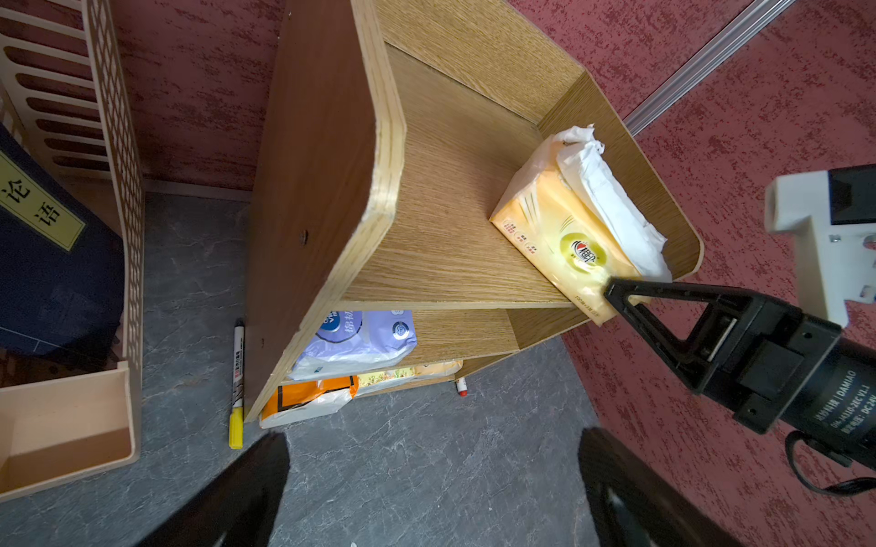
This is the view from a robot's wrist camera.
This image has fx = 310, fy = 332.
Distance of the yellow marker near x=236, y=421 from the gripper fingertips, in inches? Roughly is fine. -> 14
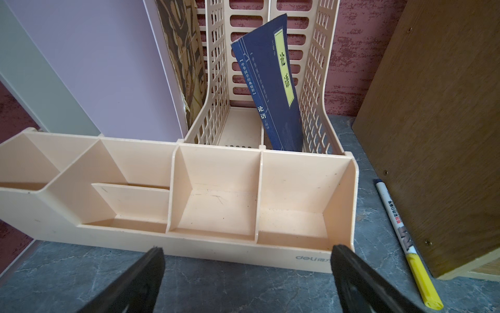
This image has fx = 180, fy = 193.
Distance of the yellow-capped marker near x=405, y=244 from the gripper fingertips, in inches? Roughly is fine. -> 8
